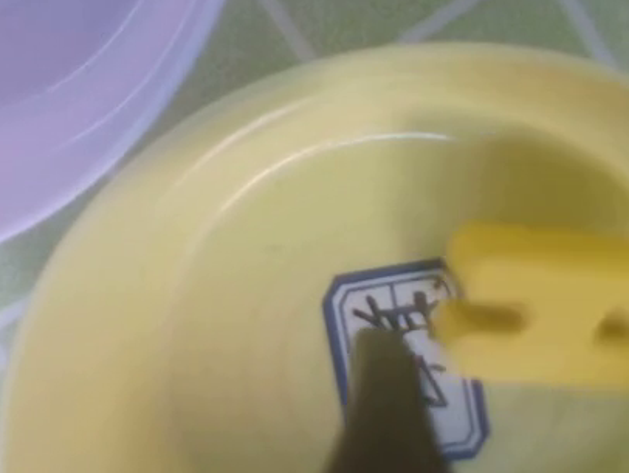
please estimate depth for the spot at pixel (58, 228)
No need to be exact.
It's 17 centimeters away.
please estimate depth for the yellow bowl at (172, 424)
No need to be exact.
It's 18 centimeters away.
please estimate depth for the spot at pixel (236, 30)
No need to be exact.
It's 16 centimeters away.
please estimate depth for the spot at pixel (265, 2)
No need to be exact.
It's 16 centimeters away.
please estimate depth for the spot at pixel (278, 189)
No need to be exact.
It's 17 centimeters away.
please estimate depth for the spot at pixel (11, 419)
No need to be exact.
It's 14 centimeters away.
